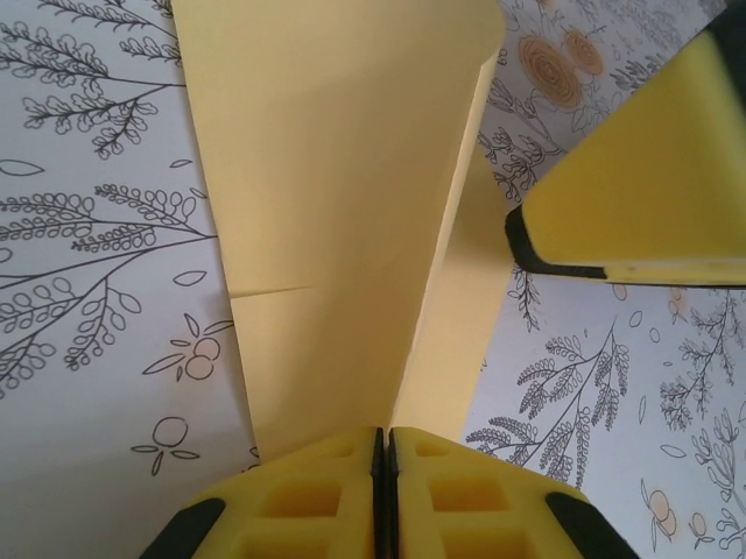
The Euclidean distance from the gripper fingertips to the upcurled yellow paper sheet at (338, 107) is 4in.
